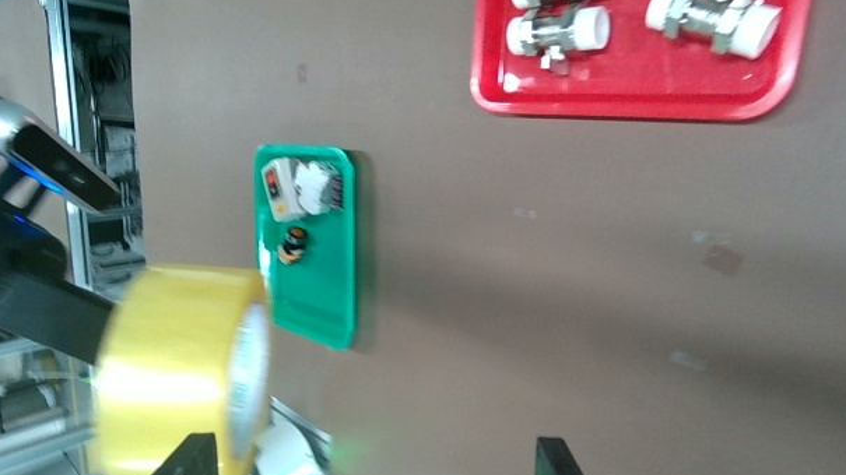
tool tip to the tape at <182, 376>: 4in
